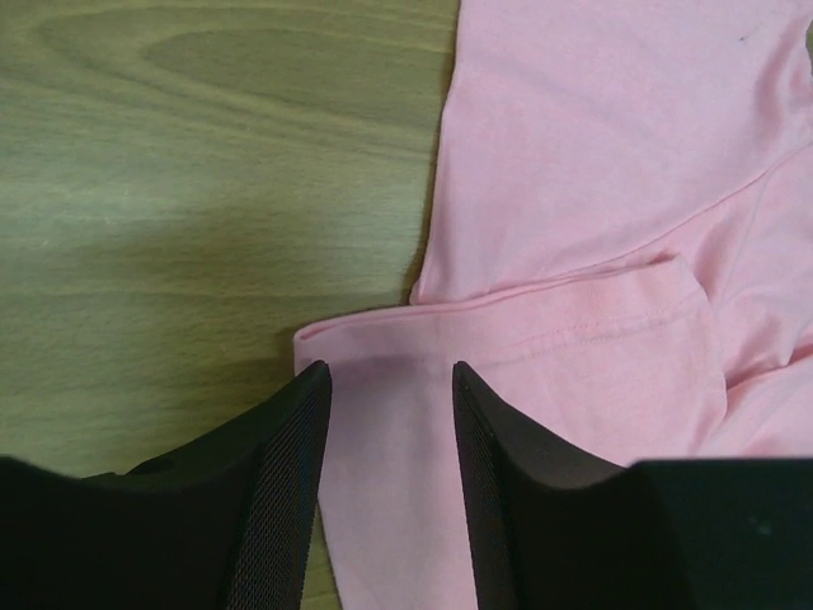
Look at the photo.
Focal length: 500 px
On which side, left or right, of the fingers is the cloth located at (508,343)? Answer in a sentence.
The cloth located at (508,343) is positioned to the gripper's right.
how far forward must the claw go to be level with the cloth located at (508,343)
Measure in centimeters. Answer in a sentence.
Measured along the approach axis, the fingertips are short of the cloth located at (508,343) by 2.4 cm.
